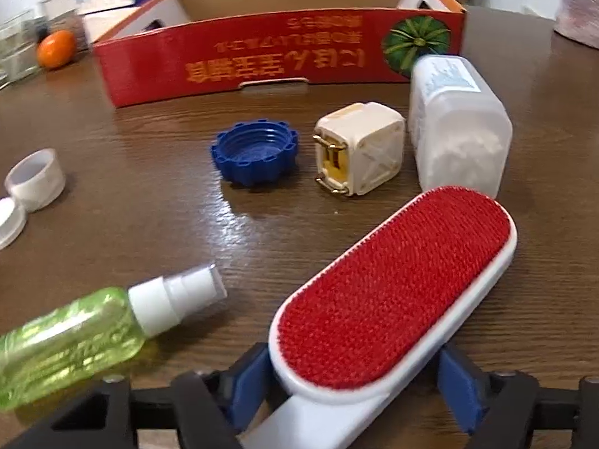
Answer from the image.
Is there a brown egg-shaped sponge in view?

no

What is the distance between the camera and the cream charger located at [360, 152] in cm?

21.8 cm

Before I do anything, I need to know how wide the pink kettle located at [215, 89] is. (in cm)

I don't see the pink kettle anywhere in the frame.

